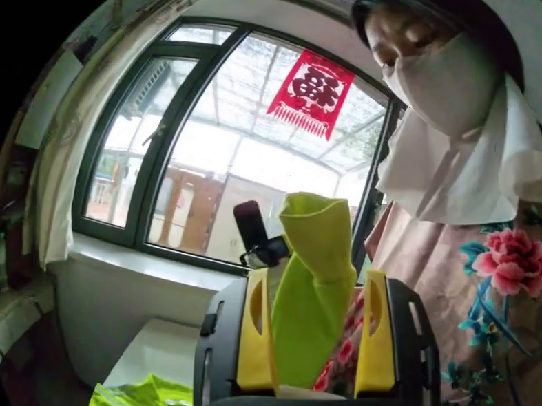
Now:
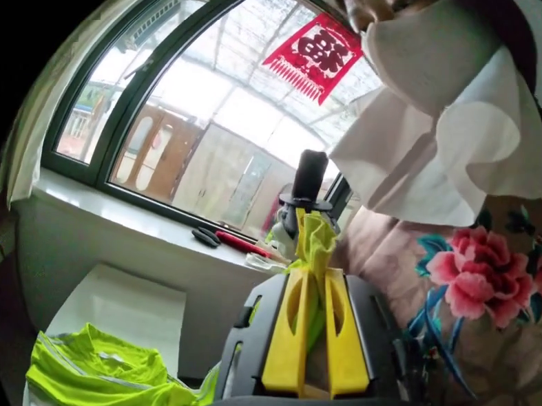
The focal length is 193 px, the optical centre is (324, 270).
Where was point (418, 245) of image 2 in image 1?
[461, 253]
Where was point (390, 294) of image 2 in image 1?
[448, 295]
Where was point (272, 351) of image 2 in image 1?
moved
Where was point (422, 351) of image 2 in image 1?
[484, 329]
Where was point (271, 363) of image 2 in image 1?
moved
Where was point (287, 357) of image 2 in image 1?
moved
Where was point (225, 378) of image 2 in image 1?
on the gripper
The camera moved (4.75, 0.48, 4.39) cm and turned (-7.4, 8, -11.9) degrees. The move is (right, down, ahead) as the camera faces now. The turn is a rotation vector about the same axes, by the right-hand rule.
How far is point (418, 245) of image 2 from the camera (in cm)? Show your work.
In image 1: (461, 253)
Lens distortion: too large to triangulate
Estimated depth ~ 17.7 cm
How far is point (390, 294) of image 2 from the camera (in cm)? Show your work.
In image 1: (448, 295)
Lens distortion: too large to triangulate
Estimated depth ~ 17.9 cm
